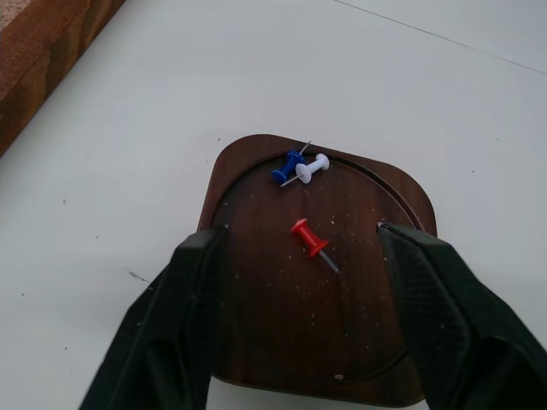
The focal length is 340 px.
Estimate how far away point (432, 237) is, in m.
0.083
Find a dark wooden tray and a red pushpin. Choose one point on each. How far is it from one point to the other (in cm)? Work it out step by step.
Dark wooden tray: pixel (291, 334), depth: about 11.3 cm
Red pushpin: pixel (309, 239), depth: about 12.9 cm
Offset across the image: about 3.1 cm
Depth offset = 12.9 - 11.3 = 1.6 cm
Distance = sqrt(offset across the image^2 + depth offset^2) = sqrt(3.1^2 + 1.6^2) = 3.5 cm
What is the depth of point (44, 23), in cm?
13.4
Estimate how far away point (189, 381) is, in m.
0.065
